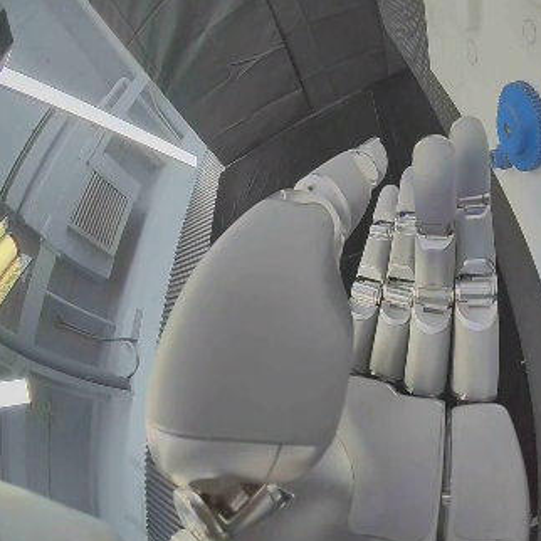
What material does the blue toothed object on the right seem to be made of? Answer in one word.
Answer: Plastic
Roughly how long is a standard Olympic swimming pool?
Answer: 50 metres
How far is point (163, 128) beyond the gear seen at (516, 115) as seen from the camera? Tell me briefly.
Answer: Looks like 214 centimeters.
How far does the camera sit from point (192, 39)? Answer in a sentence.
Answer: The depth is 89 centimeters.
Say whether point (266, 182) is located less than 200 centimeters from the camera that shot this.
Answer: Yes.
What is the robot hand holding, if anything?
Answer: Nothing, it looks empty
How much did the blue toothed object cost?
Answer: Can't tell from the photo
